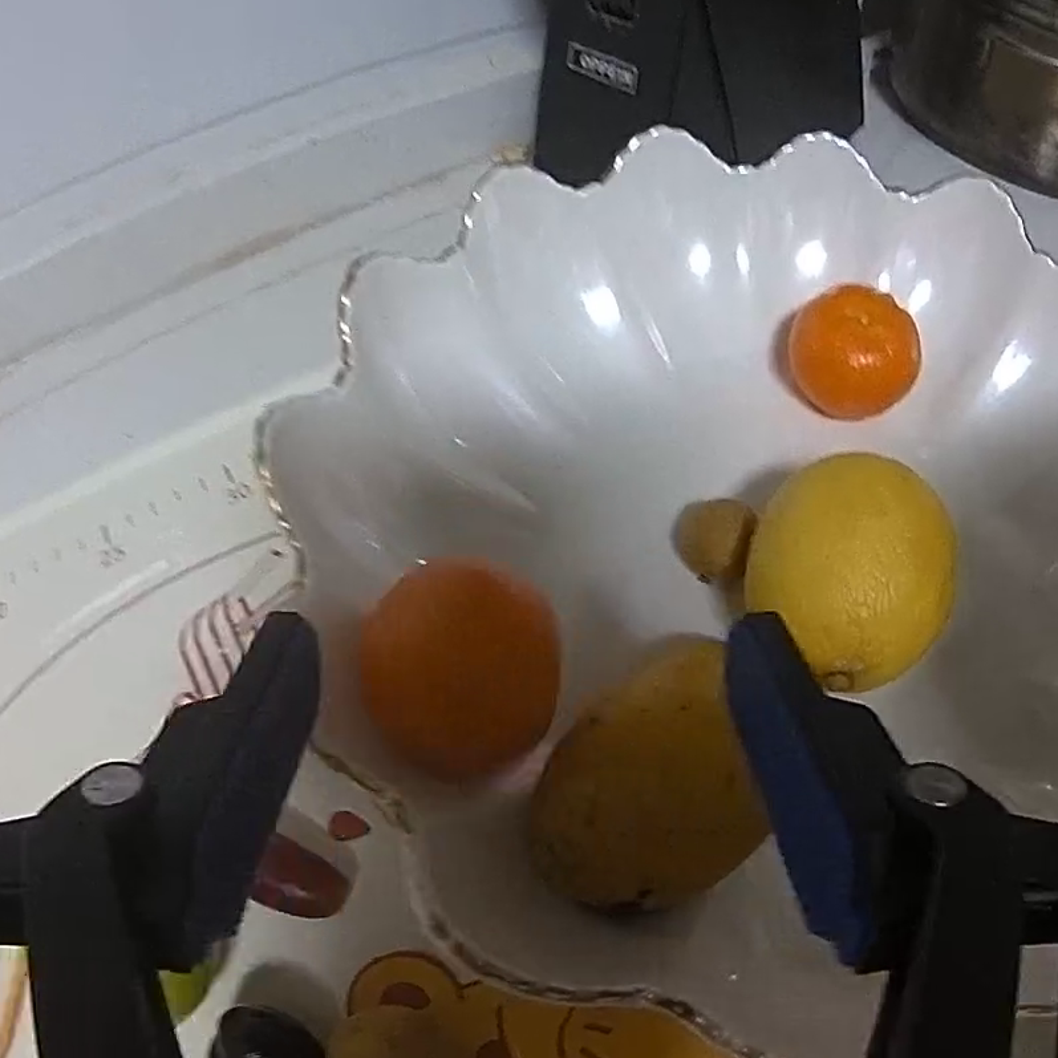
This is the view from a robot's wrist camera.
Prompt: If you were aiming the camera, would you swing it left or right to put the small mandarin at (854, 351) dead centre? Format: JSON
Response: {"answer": "right"}

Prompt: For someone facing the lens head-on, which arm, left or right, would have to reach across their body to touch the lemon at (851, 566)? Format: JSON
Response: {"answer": "right"}

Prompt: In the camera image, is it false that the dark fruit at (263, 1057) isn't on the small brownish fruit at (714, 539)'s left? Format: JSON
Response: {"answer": "yes"}

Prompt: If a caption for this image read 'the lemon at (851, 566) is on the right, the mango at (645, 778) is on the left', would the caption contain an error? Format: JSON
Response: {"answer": "no"}

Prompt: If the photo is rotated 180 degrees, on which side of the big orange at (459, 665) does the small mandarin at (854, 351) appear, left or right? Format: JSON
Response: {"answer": "left"}

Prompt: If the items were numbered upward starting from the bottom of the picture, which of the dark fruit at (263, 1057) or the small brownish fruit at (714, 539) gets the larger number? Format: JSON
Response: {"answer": "the small brownish fruit"}

